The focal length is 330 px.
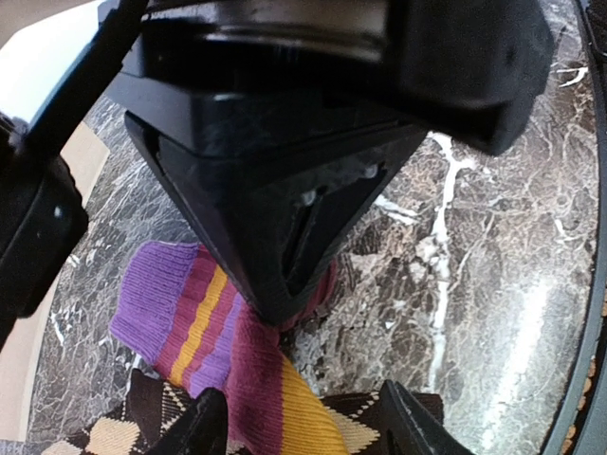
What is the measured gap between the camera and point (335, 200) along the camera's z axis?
85 millimetres

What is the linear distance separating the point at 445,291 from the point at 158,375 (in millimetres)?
169

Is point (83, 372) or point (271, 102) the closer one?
point (271, 102)

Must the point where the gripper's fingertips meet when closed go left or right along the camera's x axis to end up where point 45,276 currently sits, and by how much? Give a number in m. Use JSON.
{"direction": "left", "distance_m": 0.037}

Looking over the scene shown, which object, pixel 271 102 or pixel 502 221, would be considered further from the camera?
pixel 502 221

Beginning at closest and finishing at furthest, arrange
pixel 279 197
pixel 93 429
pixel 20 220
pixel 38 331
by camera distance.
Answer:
1. pixel 20 220
2. pixel 279 197
3. pixel 93 429
4. pixel 38 331

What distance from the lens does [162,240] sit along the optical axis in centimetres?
22.3

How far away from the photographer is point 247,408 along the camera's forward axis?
9.3cm

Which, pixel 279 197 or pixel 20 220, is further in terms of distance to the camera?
pixel 279 197

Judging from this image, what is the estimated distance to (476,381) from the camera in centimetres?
12.3

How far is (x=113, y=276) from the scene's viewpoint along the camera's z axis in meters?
0.222

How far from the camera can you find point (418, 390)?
0.131 m

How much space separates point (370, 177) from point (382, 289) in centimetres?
9.4

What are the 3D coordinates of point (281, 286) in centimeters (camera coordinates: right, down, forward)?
(-0.4, 1.6, 8.9)

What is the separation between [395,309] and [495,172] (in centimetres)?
10.6

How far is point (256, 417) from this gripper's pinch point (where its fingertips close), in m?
0.016

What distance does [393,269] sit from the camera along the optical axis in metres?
0.164

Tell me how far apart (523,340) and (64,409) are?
0.299m

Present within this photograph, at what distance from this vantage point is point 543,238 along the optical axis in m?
0.144

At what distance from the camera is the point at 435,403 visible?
0.116 m

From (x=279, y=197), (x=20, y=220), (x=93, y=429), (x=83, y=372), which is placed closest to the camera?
(x=20, y=220)

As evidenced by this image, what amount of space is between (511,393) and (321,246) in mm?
118

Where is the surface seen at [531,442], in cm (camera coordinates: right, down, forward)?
(10.8, 9.8, 9.9)

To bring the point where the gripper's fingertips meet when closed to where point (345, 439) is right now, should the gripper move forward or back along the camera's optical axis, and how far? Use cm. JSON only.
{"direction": "forward", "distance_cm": 3.3}

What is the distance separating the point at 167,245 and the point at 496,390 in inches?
7.72

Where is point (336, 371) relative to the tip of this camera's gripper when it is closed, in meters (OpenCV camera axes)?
(0.018, 0.017, 0.057)

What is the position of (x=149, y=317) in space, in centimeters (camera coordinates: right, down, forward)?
(-8.7, 5.2, 17.6)
